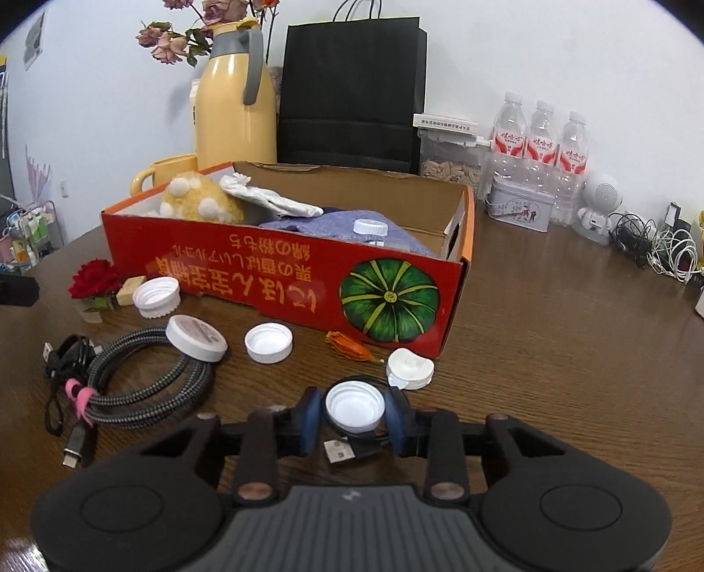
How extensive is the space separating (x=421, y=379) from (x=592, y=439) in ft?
0.391

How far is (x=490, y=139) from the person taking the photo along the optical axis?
0.509 metres

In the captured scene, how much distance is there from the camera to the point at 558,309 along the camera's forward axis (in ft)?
0.885

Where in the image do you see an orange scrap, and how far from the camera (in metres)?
[350,346], 0.198 metres

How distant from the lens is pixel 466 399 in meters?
0.181

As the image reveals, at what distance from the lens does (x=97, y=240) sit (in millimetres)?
369

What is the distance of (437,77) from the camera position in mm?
483

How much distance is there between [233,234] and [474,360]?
179mm

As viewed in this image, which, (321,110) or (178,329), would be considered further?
(321,110)

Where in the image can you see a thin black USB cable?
(348, 449)

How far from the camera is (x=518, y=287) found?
296 millimetres

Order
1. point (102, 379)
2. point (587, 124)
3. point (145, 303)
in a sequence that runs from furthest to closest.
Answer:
point (587, 124), point (145, 303), point (102, 379)

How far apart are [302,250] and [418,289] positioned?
70 mm

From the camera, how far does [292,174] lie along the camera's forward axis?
398 millimetres

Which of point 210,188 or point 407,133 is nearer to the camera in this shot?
point 210,188

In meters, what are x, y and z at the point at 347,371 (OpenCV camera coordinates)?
(-0.003, 0.032, 0.195)

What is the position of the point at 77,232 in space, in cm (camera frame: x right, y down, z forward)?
(-134.1, -41.3, 112.7)

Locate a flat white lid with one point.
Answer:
(196, 338)

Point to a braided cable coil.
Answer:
(145,379)

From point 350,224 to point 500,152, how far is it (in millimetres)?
379

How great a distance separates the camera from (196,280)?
23.7 cm
